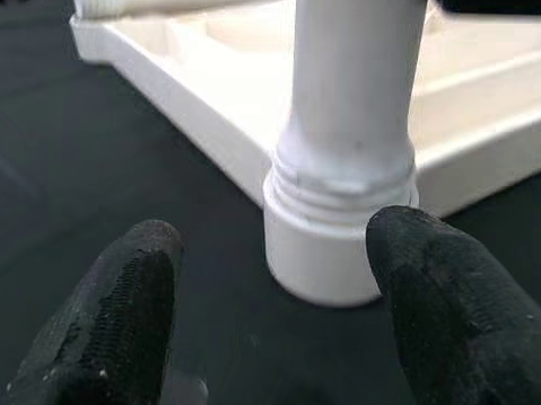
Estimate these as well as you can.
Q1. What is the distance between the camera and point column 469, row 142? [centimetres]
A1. 18.7 centimeters

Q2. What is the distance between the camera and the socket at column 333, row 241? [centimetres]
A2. 15.1 centimeters

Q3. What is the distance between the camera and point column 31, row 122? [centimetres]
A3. 29.6 centimeters

